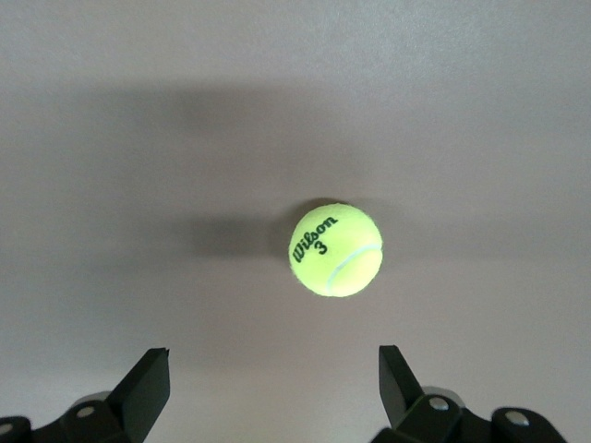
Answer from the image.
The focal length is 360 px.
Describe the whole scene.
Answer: A bright yellow-green tennis ball with black printing sits on a plain greyish surface, with soft shadows spreading mostly to its left. Two black gripper fingers with metal fasteners reach in from the bottom left and bottom right. Nothing else is on the surface.
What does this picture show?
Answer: It shows a Wilson tennis ball on a plain pale surface, with the two fingers of a gripper at the bottom edge.
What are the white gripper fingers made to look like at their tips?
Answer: The fingers are black, not white; their tips look blunt and angular.
From the tips of the fingers, how far is it to the ball at <335, 249>? Use cm. Tell me briefly.
Answer: approx 8.8 centimeters
